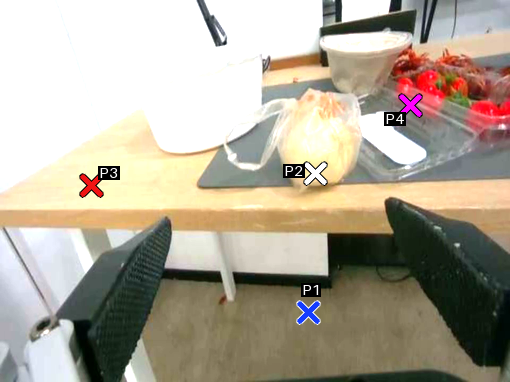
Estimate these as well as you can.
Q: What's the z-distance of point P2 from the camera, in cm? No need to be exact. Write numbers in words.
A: twenty-five centimetres
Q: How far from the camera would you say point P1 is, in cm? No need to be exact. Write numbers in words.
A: one hundred one centimetres
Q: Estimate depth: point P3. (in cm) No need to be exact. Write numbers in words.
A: thirty-nine centimetres
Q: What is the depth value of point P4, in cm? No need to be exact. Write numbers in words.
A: thirty-three centimetres
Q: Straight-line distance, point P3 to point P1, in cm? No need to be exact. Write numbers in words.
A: eighty-five centimetres
